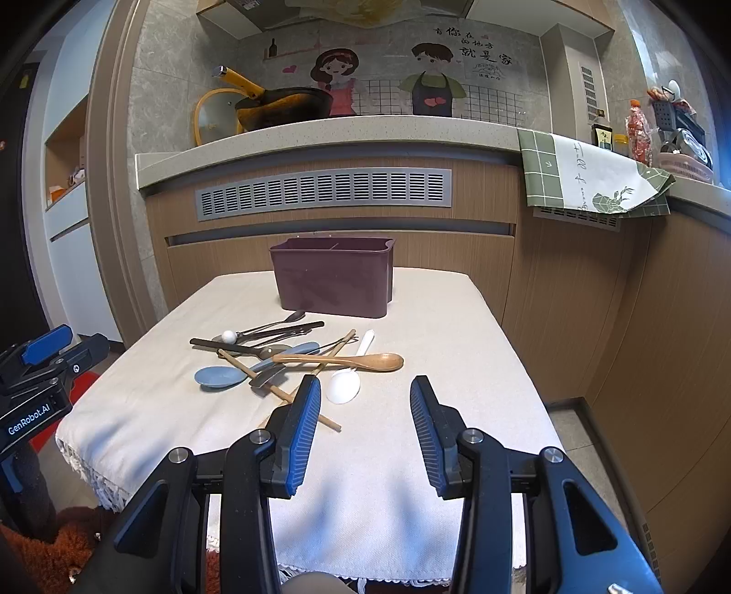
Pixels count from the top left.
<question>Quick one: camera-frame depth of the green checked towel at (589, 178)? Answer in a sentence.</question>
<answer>Looking through the camera, the green checked towel at (589, 178) is about 41.7 centimeters away.</answer>
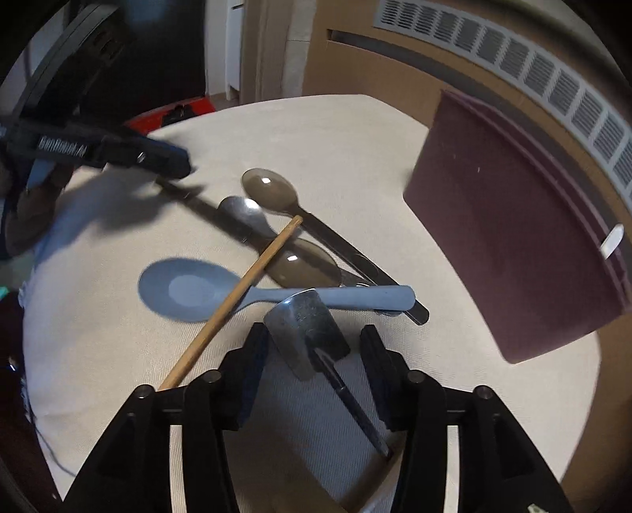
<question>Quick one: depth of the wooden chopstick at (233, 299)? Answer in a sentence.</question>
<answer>Looking through the camera, the wooden chopstick at (233, 299) is about 12.3 centimeters away.</answer>
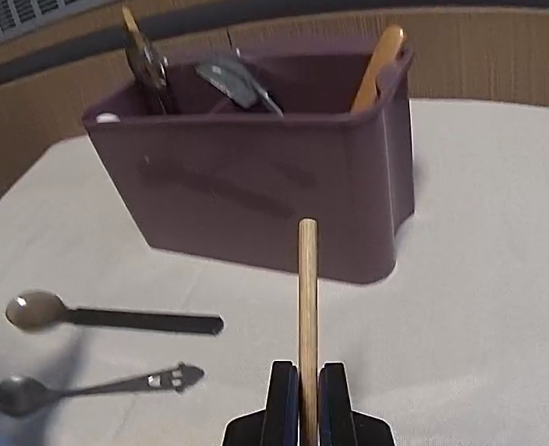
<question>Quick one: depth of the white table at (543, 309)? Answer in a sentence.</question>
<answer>Looking through the camera, the white table at (543, 309) is about 21.4 centimeters away.</answer>
